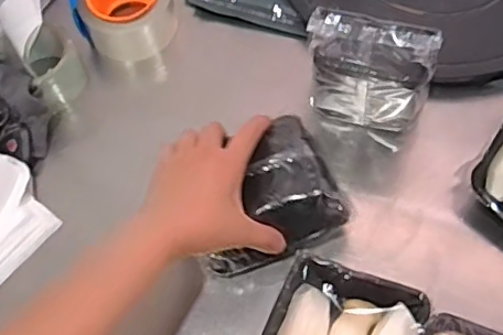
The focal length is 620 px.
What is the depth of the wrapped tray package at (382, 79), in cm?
62.6
